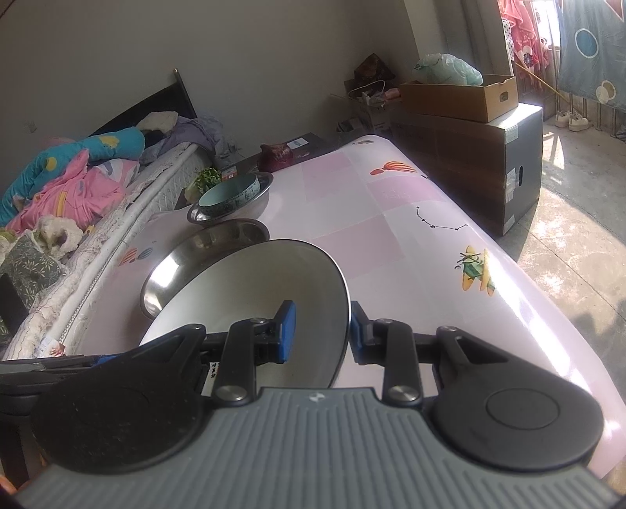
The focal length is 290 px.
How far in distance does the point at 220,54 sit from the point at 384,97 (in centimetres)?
111.7

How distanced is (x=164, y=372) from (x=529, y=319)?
254 mm

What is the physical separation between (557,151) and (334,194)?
1657 millimetres

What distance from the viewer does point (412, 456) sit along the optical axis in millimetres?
38

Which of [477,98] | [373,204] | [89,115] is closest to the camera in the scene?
[373,204]

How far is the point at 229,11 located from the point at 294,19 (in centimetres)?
44.4

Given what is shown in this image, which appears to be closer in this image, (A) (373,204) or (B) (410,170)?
(A) (373,204)

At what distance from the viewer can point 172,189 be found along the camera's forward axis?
3.856 feet

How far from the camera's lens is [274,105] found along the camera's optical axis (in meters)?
1.849

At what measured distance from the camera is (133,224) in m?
0.818

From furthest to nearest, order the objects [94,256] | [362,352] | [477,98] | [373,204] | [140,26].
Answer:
1. [140,26]
2. [477,98]
3. [94,256]
4. [373,204]
5. [362,352]

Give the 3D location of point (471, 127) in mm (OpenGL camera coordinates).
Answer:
(503, 364, -810)

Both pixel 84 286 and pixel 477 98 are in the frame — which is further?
pixel 477 98

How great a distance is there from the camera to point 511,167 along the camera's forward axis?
0.785m

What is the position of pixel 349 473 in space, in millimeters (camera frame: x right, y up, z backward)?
(5, -38, -36)

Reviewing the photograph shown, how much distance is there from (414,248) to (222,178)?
2.702 feet

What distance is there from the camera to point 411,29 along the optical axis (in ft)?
3.839

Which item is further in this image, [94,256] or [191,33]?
[191,33]

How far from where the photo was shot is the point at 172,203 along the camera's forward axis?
1150 mm

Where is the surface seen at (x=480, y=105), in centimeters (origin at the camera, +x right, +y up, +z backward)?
(51.1, 41.7, -74.3)

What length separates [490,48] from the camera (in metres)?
0.995

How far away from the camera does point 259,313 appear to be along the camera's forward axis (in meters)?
0.189

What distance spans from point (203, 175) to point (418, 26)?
131.3 cm
